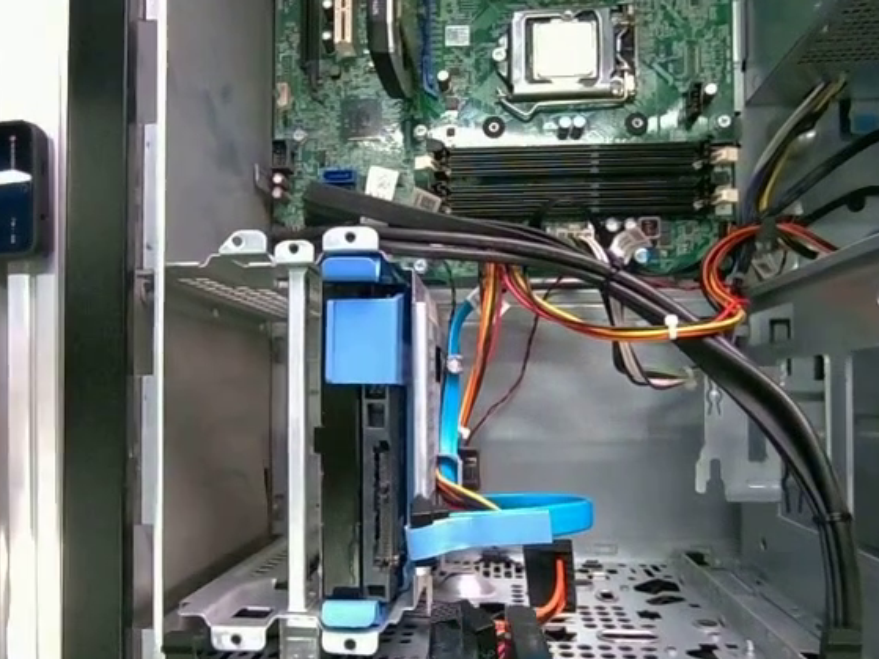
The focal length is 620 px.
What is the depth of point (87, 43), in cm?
18.2
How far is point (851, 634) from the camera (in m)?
0.167
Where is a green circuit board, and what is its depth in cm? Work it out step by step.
Position in the image: (684, 35)
Edge pixels: (277, 114), (733, 114)
Span in pixels = 733 − 277 = 456 px
Actual span ≈ 24.3 cm
Depth = focal length × actual span / span in pixels = 620 × 24.3 / 456 = 33.0 cm
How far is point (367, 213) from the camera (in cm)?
26.5
